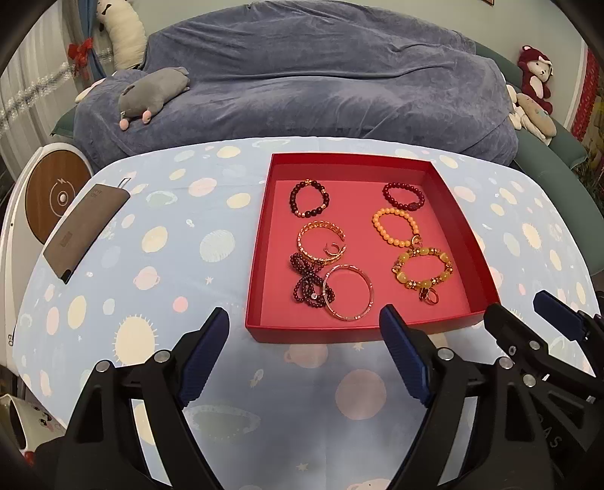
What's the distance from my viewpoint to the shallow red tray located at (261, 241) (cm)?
22.6 centimeters from the camera.

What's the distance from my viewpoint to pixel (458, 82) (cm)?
79.2 centimeters from the camera.

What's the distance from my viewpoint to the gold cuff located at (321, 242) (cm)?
27.2 centimeters from the camera.

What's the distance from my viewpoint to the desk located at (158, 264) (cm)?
25.6 centimeters from the camera.

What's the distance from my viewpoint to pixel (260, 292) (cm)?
21.9 centimeters from the camera.

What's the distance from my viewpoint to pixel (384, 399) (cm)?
16.7 centimeters from the camera.

